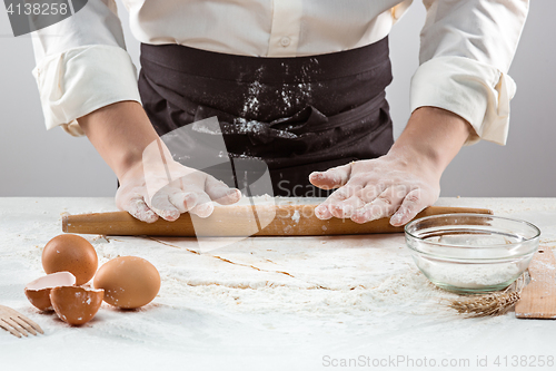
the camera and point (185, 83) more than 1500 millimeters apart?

no

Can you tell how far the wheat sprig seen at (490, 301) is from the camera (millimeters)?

744

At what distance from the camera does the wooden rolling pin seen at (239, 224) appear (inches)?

37.2

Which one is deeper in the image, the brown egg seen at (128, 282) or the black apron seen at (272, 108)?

black apron

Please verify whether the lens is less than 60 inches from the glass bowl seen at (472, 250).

yes

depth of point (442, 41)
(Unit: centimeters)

111.0

